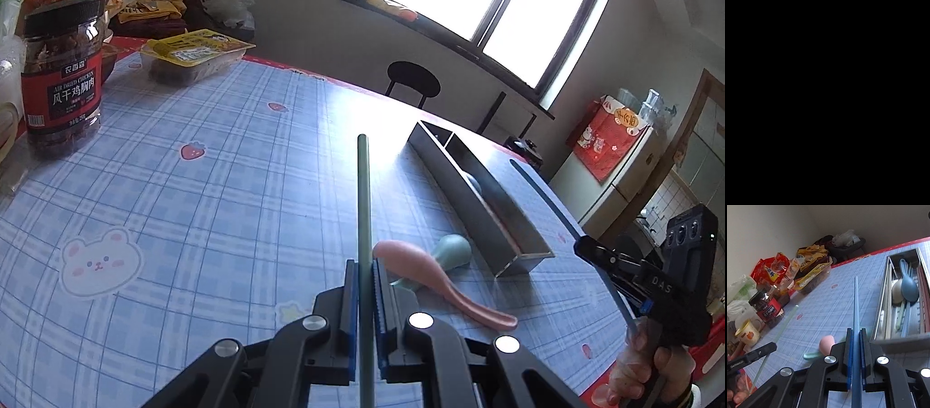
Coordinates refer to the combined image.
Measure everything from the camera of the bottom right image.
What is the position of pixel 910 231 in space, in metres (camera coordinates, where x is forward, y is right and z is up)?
(0.940, 0.675, 0.635)

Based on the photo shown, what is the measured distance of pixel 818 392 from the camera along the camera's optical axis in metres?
0.060

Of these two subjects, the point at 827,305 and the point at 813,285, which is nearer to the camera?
the point at 827,305

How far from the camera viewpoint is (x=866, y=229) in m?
1.138

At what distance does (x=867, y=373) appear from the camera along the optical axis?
74 mm

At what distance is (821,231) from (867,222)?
52.8cm

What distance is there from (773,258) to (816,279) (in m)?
0.532

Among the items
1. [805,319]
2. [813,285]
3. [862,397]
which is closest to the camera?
[862,397]

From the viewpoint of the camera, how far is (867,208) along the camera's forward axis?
3.287 feet

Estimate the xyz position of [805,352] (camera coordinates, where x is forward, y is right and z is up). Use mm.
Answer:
(313, -55, -104)

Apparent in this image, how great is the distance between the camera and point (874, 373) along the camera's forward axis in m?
0.074

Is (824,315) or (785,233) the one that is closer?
(824,315)

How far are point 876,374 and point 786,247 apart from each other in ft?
4.040

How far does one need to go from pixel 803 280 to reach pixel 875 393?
1.859 feet

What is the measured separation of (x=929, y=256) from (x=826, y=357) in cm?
39.4

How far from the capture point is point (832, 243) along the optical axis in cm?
115.4

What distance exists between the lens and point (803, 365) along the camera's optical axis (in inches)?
11.14

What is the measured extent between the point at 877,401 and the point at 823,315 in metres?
0.274

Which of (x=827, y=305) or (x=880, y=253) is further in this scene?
(x=880, y=253)

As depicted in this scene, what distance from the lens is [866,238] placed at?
119.5cm

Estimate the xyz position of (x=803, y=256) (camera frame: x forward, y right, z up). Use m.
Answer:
(1.151, -0.223, 0.412)

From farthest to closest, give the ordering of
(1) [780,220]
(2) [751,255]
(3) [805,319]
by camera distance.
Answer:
(1) [780,220]
(2) [751,255]
(3) [805,319]

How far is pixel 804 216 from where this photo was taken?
1255 mm
